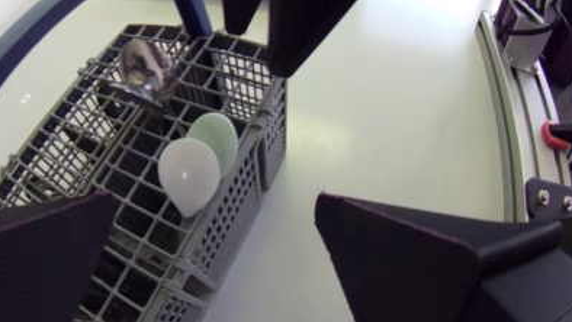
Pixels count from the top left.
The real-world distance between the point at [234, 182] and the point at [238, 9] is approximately 104 mm.
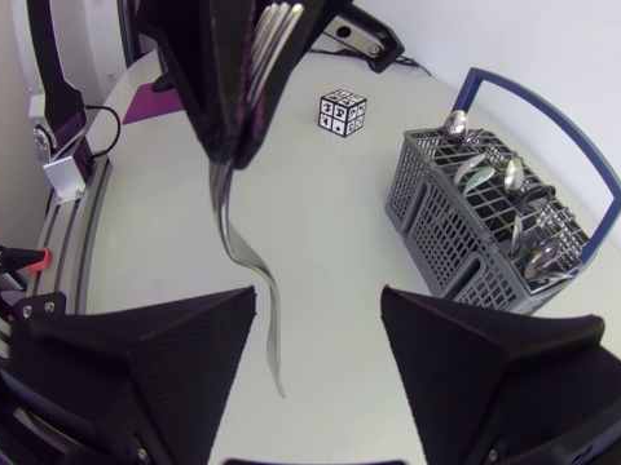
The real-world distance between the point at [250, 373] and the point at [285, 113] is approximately 473 mm.
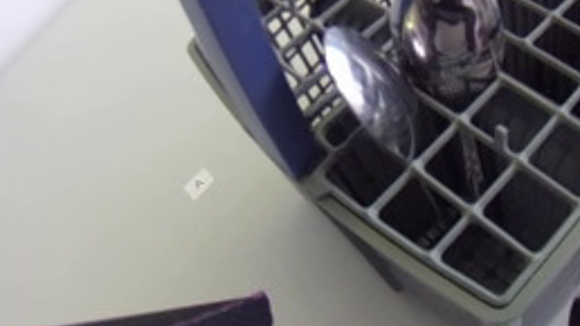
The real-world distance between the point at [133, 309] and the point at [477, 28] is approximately 253 mm.
